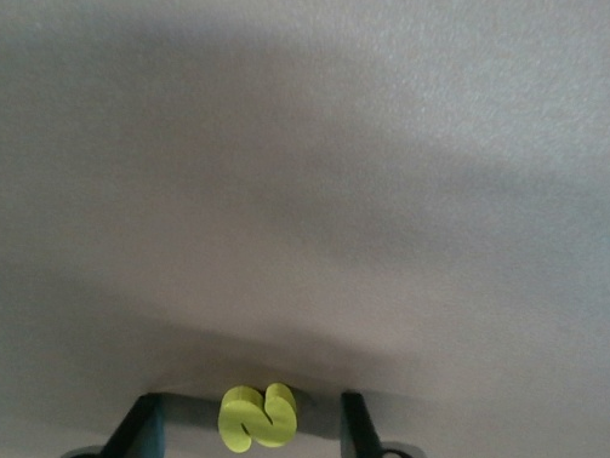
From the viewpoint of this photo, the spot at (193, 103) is 4.8 inches away.
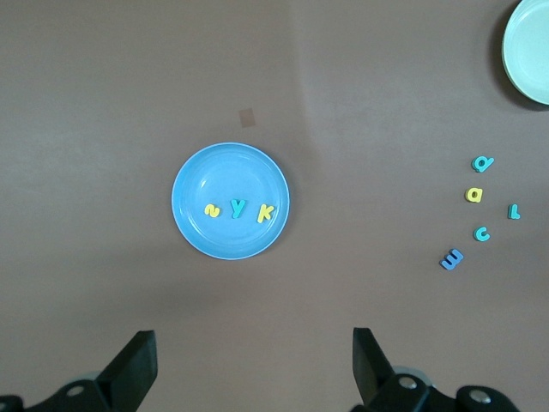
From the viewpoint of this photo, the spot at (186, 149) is 22.6 inches away.
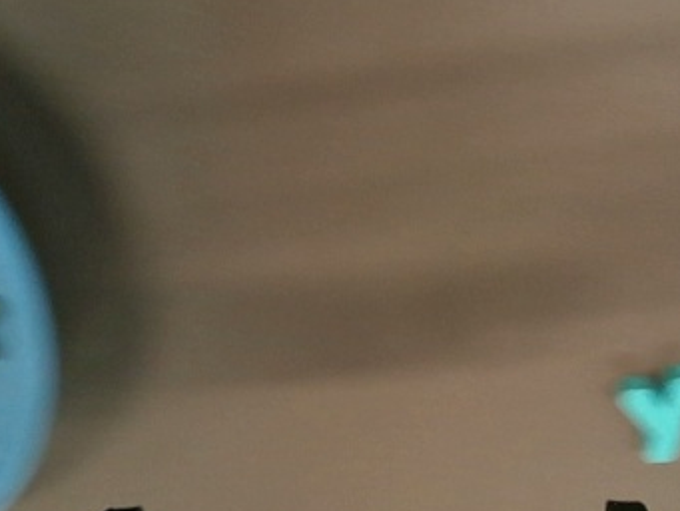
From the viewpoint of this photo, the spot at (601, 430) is 9.7 inches away.
